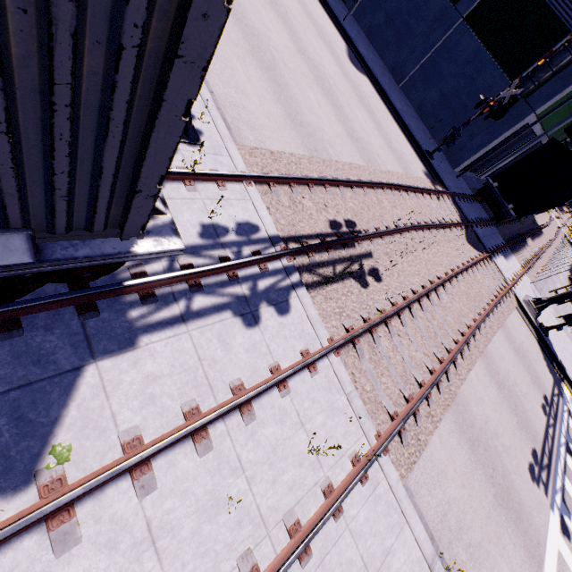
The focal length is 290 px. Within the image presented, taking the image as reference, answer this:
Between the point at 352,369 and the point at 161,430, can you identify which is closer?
the point at 161,430

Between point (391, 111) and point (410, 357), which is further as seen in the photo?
point (391, 111)

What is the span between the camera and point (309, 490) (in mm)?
4492

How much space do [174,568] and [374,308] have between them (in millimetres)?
6360

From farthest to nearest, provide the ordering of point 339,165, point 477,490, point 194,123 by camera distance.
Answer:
point 339,165, point 477,490, point 194,123

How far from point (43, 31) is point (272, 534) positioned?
17.5 feet

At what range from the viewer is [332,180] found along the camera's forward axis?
913 centimetres

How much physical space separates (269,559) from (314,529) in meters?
0.70

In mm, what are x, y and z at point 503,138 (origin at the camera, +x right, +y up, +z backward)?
(15100, 10201, -19844)

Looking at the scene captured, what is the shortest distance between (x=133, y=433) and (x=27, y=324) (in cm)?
180

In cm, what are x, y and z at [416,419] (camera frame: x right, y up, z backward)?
(308, -314, -673)

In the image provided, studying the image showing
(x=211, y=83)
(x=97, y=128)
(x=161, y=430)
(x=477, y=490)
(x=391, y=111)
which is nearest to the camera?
(x=97, y=128)

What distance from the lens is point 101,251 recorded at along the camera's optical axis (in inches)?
109

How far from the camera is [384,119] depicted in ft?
55.8

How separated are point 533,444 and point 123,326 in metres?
13.5

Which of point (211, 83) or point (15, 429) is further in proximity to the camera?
point (211, 83)

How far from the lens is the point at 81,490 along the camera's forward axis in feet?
9.53

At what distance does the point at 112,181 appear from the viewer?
225cm

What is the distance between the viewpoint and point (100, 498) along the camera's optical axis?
312 centimetres

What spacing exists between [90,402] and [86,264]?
1.78 meters

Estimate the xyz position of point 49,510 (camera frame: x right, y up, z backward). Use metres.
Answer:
(-2.25, -2.14, -2.72)

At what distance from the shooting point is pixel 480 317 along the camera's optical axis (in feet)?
38.3

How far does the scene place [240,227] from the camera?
19.9 feet
